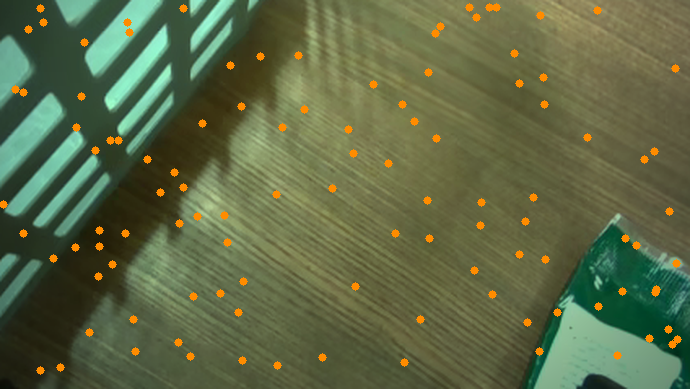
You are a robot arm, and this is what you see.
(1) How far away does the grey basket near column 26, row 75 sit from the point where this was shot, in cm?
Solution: Somewhere near 9.8 cm.
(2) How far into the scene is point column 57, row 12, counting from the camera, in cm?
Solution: Around 9.4 cm.
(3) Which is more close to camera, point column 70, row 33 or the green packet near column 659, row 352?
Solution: Point column 70, row 33, by the look of it.
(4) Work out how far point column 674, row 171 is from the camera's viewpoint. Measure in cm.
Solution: 27.3 cm.
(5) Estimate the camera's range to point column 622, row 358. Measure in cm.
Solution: Its depth is about 23.1 cm.
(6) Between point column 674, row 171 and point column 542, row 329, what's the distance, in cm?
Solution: Roughly 10.8 cm in a straight line.
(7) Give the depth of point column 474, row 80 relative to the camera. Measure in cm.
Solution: About 26.8 cm from the camera.
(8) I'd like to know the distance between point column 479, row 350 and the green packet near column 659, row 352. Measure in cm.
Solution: Just about 7.7 cm.
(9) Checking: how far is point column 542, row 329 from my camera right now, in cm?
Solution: Approximately 24.0 cm.
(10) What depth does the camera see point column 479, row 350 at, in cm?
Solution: Approximately 23.2 cm.
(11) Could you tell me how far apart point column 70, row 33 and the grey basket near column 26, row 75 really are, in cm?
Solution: Looks like 1.2 cm.
